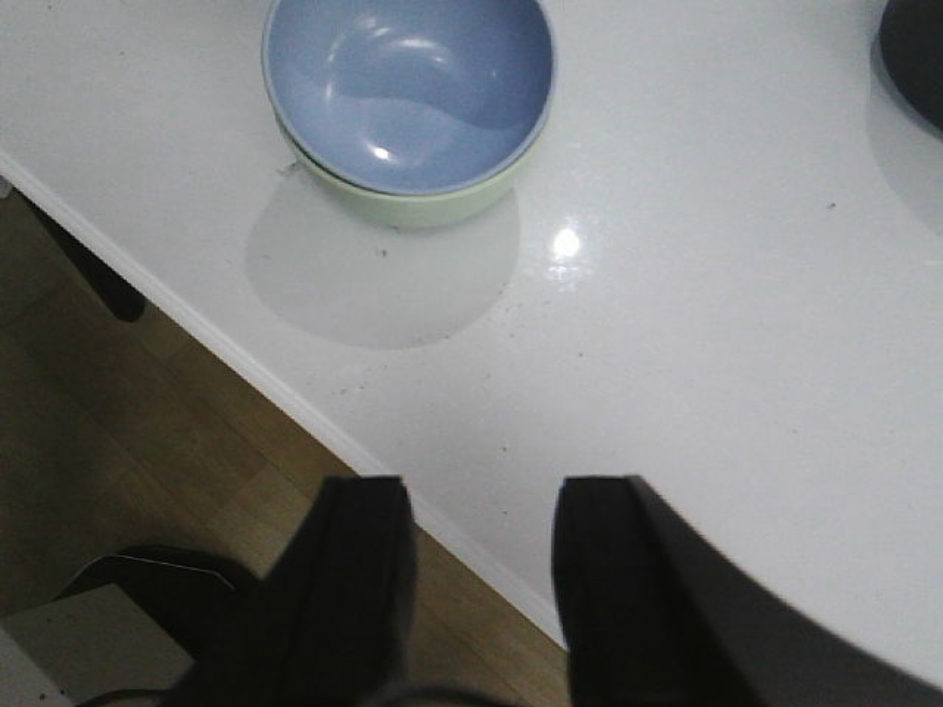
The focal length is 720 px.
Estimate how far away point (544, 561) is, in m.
0.31
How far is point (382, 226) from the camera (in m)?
0.39
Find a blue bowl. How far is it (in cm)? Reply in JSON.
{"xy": [410, 96], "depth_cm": 39.0}
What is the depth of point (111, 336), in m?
1.22
